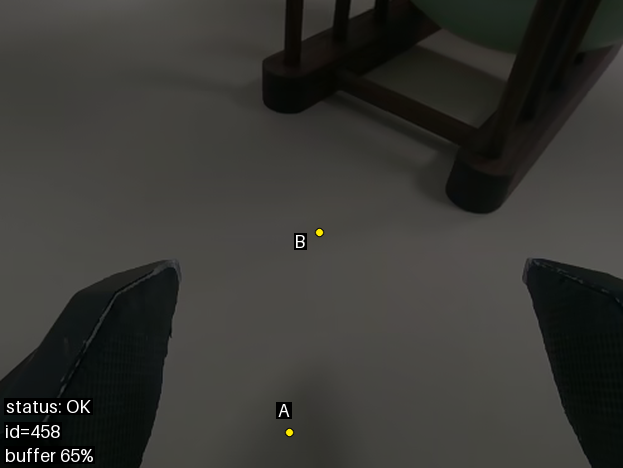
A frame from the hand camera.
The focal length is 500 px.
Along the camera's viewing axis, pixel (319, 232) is 187 millimeters out.
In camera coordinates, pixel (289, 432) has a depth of 128 millimeters.
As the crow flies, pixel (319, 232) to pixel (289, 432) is 79 millimeters.
